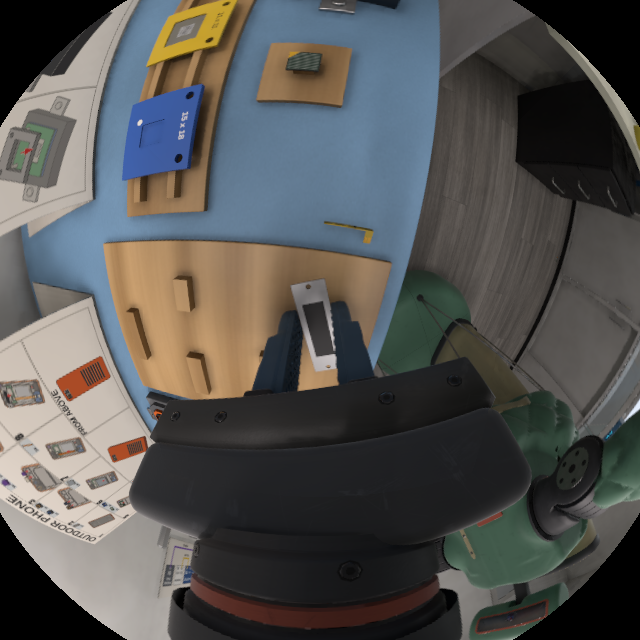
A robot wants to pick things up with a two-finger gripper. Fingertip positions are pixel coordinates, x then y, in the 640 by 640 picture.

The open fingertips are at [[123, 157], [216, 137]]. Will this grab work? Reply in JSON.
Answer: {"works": true}

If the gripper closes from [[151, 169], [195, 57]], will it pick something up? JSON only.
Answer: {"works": false, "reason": "finger_hits_object"}

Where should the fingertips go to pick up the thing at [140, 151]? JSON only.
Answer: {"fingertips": [[121, 156], [222, 130]]}

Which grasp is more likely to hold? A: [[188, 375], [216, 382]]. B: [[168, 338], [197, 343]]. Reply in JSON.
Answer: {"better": "A", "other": "misses"}

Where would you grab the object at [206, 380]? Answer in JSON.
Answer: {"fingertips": [[183, 368], [219, 375]]}

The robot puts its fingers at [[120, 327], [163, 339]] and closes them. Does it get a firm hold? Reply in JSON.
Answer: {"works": true}

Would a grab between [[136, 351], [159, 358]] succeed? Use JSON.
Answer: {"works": true}

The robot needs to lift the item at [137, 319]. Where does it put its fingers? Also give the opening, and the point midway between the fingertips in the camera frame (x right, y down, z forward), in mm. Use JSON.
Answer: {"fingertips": [[128, 330], [153, 336]], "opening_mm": 33, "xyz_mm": [-160, 12, 156]}

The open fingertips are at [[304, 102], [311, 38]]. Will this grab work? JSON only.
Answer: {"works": true}

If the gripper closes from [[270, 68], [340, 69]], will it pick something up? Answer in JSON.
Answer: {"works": true}

